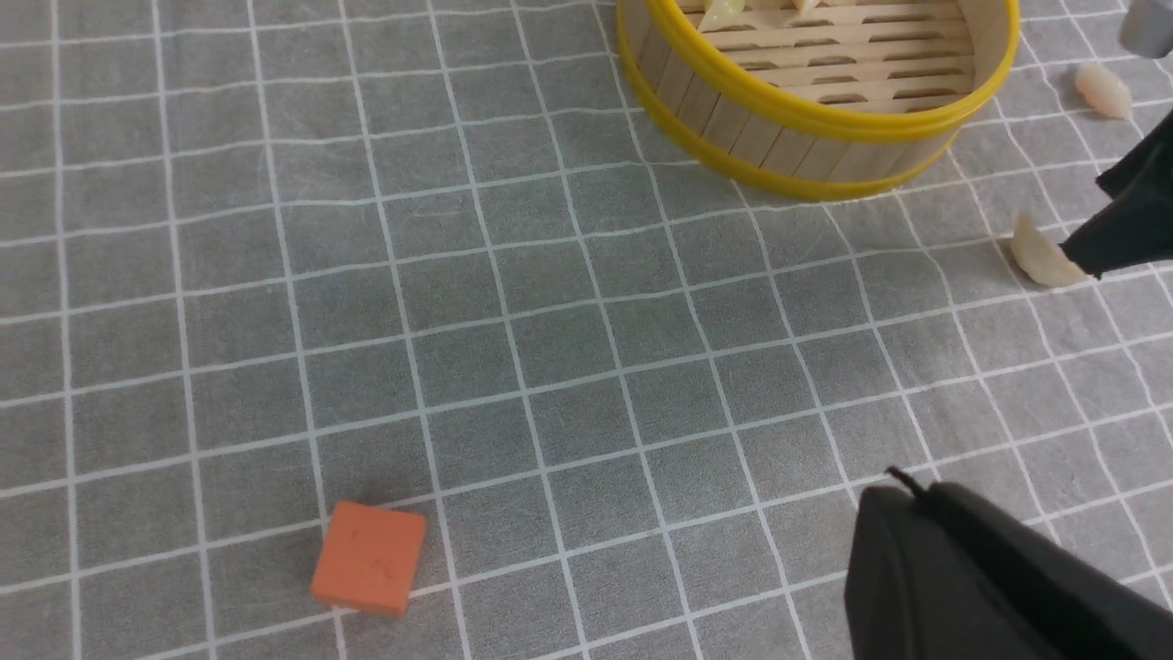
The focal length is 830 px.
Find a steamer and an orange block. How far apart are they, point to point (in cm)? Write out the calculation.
Steamer: at (806, 118), depth ≈ 41.1 cm
Orange block: at (368, 556), depth ≈ 31.7 cm
Offset in the image plane ≈ 27.2 cm
Depth offset = 41.1 - 31.7 = 9.4 cm
Total distance = √(offset in the image plane² + depth offset²) = √(27.2² + 9.4²) = 28.8 cm
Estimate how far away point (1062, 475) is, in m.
0.43
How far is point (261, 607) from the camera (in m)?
0.33
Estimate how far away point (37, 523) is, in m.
0.33
